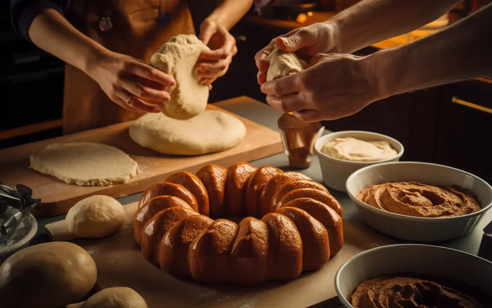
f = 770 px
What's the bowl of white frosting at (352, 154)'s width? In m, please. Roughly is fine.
roughly 0.13 meters
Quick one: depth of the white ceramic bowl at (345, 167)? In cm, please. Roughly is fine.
roughly 115 centimeters
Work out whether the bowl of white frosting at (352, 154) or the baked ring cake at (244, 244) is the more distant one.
the bowl of white frosting
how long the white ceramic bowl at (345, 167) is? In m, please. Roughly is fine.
roughly 0.12 meters
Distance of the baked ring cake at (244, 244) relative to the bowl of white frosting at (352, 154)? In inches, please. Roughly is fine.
roughly 12 inches
